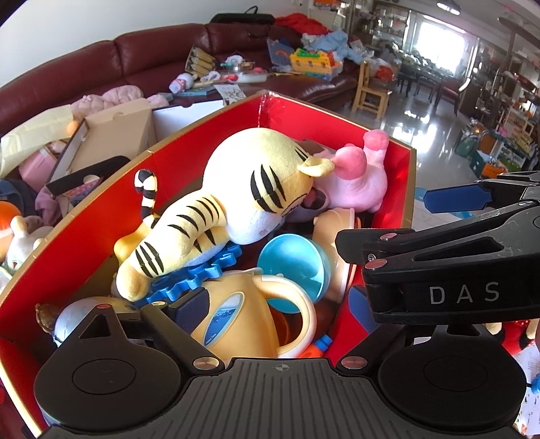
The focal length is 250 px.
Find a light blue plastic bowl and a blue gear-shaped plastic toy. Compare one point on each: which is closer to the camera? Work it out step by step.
Light blue plastic bowl: pixel (291, 255), depth ≈ 23.5 cm
Blue gear-shaped plastic toy: pixel (167, 288), depth ≈ 18.4 cm
Compare the depths: 18.4 < 23.5
Closer to the camera: blue gear-shaped plastic toy
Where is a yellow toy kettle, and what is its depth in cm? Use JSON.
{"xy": [239, 327], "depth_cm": 17.4}
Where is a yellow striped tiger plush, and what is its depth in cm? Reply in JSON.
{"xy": [257, 176], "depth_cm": 18.3}
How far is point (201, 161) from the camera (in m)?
0.316
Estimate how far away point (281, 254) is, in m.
0.238
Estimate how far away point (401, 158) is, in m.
0.332
